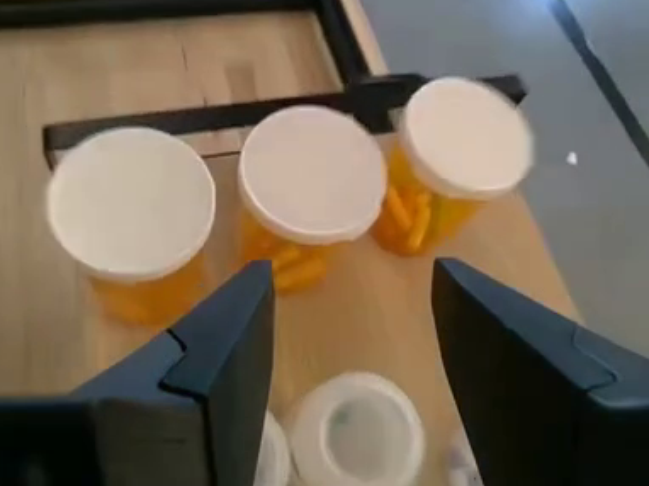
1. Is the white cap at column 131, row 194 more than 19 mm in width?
yep
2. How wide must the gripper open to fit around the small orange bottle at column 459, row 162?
Just about 40 mm.
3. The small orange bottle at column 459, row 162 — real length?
I'd guess 66 mm.
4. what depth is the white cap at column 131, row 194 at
Maybe 150 mm.
